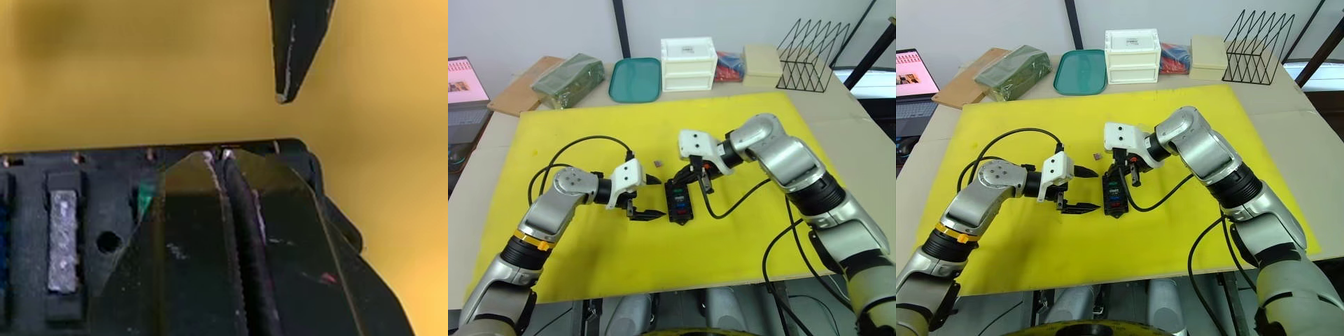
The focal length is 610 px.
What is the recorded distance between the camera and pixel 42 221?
0.122 metres

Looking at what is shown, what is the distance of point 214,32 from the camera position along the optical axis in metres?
0.163

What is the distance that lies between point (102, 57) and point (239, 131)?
1.64 inches

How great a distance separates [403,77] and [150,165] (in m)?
0.074

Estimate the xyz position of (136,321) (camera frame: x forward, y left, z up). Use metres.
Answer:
(0.064, 0.009, -0.016)

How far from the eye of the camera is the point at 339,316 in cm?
6.5

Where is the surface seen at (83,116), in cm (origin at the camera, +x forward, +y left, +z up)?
(15.5, 3.6, 1.3)

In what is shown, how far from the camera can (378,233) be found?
0.504ft

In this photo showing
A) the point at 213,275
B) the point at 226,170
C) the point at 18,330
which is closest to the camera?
the point at 213,275

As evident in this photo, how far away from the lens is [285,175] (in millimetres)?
85

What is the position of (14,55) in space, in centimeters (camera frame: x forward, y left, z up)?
(15.7, 5.6, 3.0)

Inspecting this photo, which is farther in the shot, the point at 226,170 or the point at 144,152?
the point at 144,152

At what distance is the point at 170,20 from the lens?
0.535ft

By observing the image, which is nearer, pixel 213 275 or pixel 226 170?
pixel 213 275

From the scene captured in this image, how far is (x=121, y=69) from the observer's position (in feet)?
0.520

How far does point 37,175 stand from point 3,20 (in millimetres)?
58

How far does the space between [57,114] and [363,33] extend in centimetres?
8.4

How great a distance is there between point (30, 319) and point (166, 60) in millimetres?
75

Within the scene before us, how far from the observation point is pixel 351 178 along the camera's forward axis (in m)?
0.156

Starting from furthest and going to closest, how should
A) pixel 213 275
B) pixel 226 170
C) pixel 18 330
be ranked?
pixel 18 330 → pixel 226 170 → pixel 213 275

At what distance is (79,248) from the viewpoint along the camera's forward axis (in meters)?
0.119
